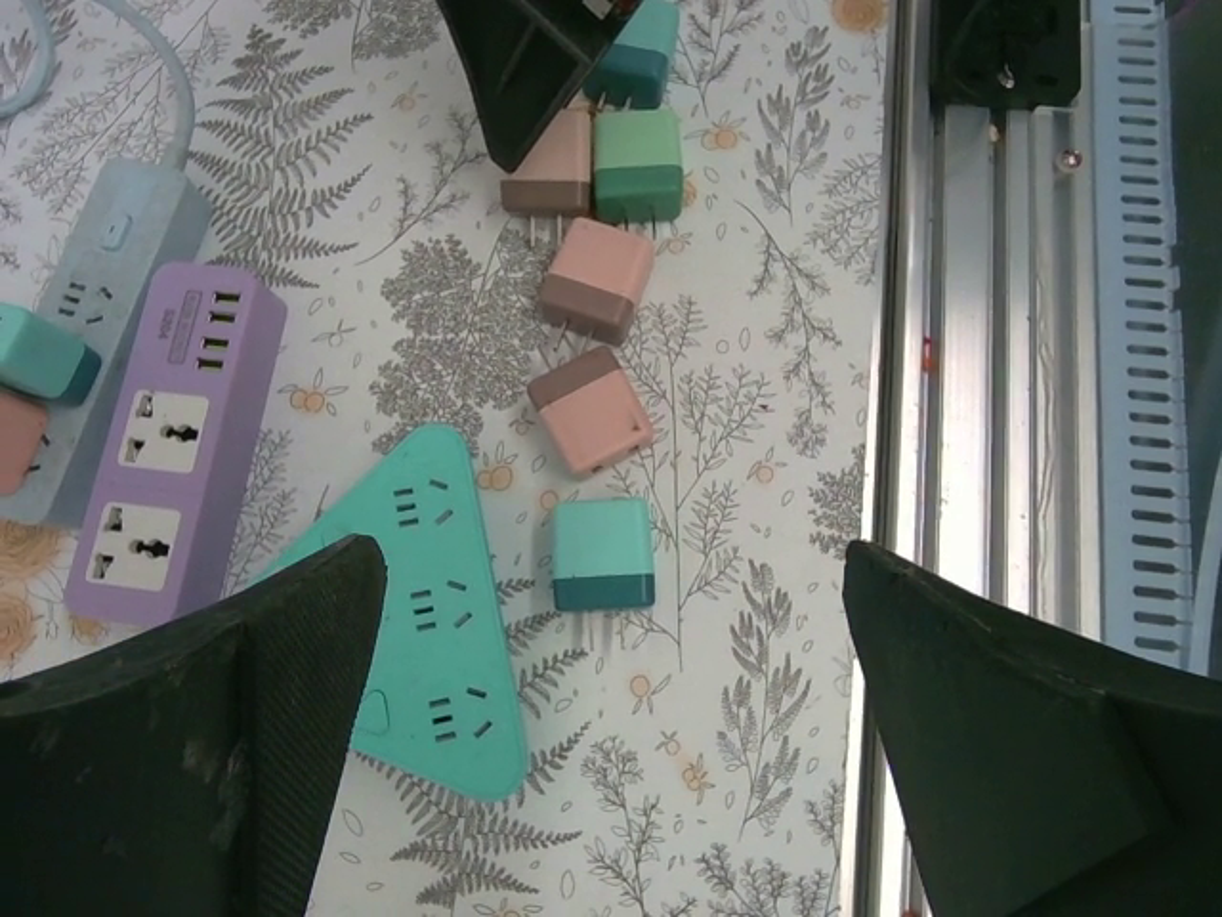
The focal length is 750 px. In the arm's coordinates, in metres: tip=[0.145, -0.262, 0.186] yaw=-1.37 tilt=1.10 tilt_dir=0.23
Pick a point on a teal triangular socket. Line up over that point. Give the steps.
Teal triangular socket: pixel (426, 612)
Where the gripper would land: (633, 594)
Offset right in the image ~ -0.081 m
Offset up in the image ~ -0.008 m
Image right, in the arm's axes = (cos(yaw), sin(yaw)) = (cos(-1.37), sin(-1.37)) = (0.199, -0.980)
Image up, in the arm's axes = (-sin(yaw), cos(yaw)) = (0.980, 0.199)
Move = offset right * image right + offset up * image up = -0.081 * (0.199, -0.980) + (-0.008) * (0.980, 0.199) = (-0.024, 0.078) m
Target = tip + move = (0.145, -0.262) + (-0.024, 0.078) = (0.121, -0.184) m
Distance to move = sqrt((-0.024)**2 + 0.078**2) = 0.082 m
Lined up to begin with (within 0.02 m)? 0.082 >= 0.02, so no
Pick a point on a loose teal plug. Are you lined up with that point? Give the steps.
Loose teal plug: pixel (602, 556)
Where the gripper would land: (633, 594)
Offset right in the image ~ -0.012 m
Offset up in the image ~ 0.015 m
Image right, in the arm's axes = (cos(yaw), sin(yaw)) = (cos(-1.37), sin(-1.37)) = (0.199, -0.980)
Image up, in the arm's axes = (-sin(yaw), cos(yaw)) = (0.980, 0.199)
Move = offset right * image right + offset up * image up = -0.012 * (0.199, -0.980) + 0.015 * (0.980, 0.199) = (0.012, 0.015) m
Target = tip + move = (0.145, -0.262) + (0.012, 0.015) = (0.157, -0.247) m
Distance to move = sqrt(0.012**2 + 0.015**2) = 0.019 m
Lined up (within 0.02 m)? 0.019 < 0.02, so yes
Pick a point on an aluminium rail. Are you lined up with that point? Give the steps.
Aluminium rail: pixel (991, 383)
Where the gripper would land: (633, 594)
Offset right in the image ~ 0.164 m
Offset up in the image ~ 0.097 m
Image right, in the arm's axes = (cos(yaw), sin(yaw)) = (cos(-1.37), sin(-1.37)) = (0.199, -0.980)
Image up, in the arm's axes = (-sin(yaw), cos(yaw)) = (0.980, 0.199)
Move = offset right * image right + offset up * image up = 0.164 * (0.199, -0.980) + 0.097 * (0.980, 0.199) = (0.128, -0.141) m
Target = tip + move = (0.145, -0.262) + (0.128, -0.141) = (0.273, -0.403) m
Distance to move = sqrt(0.128**2 + (-0.141)**2) = 0.190 m
Lined up (within 0.02 m)? 0.190 >= 0.02, so no
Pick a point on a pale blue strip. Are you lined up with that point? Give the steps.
Pale blue strip: pixel (115, 249)
Where the gripper would land: (633, 594)
Offset right in the image ~ -0.235 m
Offset up in the image ~ 0.154 m
Image right, in the arm's axes = (cos(yaw), sin(yaw)) = (cos(-1.37), sin(-1.37)) = (0.199, -0.980)
Image up, in the arm's axes = (-sin(yaw), cos(yaw)) = (0.980, 0.199)
Move = offset right * image right + offset up * image up = -0.235 * (0.199, -0.980) + 0.154 * (0.980, 0.199) = (0.104, 0.261) m
Target = tip + move = (0.145, -0.262) + (0.104, 0.261) = (0.249, -0.001) m
Distance to move = sqrt(0.104**2 + 0.261**2) = 0.281 m
Lined up (within 0.02 m)? 0.281 >= 0.02, so no
